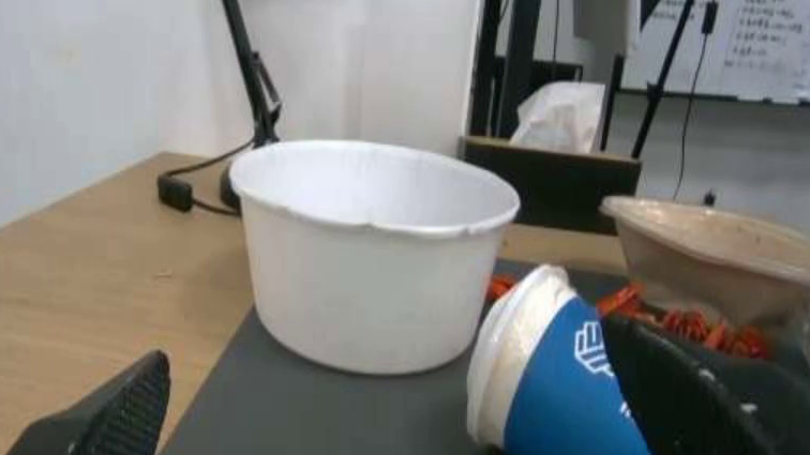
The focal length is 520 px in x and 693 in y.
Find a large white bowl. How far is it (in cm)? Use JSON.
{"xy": [372, 241], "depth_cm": 32.2}
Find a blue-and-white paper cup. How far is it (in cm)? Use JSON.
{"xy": [548, 404], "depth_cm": 25.3}
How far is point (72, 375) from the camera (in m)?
0.36
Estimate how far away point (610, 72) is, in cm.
240.8
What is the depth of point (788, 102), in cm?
227.7
